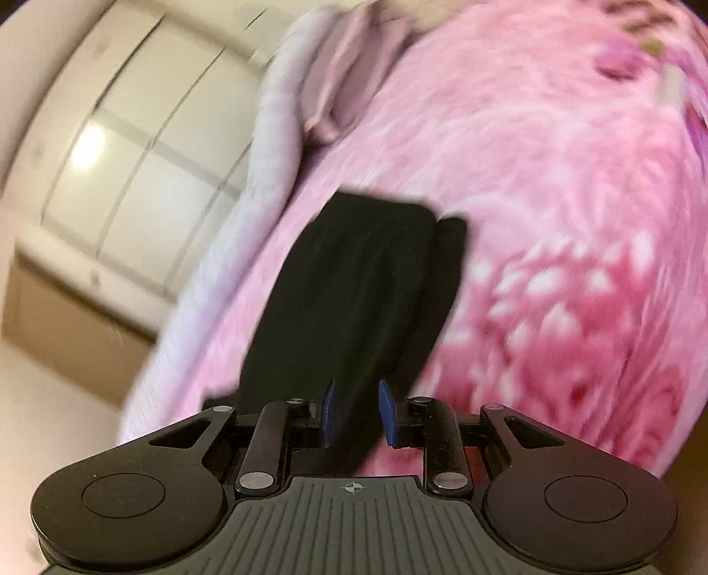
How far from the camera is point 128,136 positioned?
1603 mm

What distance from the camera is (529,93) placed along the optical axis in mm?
206

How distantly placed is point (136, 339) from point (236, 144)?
1.506 metres

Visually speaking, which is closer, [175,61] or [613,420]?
[613,420]

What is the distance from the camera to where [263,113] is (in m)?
0.721

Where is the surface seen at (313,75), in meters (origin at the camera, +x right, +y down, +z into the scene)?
(-0.092, -0.569, 0.664)

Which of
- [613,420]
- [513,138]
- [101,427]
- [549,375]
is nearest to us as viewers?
[613,420]

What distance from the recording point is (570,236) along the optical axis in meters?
0.138

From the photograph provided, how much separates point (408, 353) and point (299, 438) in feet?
0.301

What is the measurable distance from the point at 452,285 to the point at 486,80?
0.918ft

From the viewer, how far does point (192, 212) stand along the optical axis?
1950 mm

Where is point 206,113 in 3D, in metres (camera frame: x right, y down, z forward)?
(-0.948, -1.263, 1.744)

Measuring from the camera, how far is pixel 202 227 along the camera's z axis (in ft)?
6.593

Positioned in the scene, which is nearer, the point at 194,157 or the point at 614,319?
the point at 614,319

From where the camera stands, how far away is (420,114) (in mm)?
399

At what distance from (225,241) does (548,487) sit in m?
0.878

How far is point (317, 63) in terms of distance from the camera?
65.4cm

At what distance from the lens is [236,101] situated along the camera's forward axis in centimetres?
177.9

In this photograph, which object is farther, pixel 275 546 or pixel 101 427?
pixel 101 427

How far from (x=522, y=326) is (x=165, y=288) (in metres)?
2.360

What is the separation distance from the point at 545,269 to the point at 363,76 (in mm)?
756

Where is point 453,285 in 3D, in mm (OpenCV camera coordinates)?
(55, -11, 171)

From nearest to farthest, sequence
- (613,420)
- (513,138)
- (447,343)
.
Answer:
(613,420) → (447,343) → (513,138)
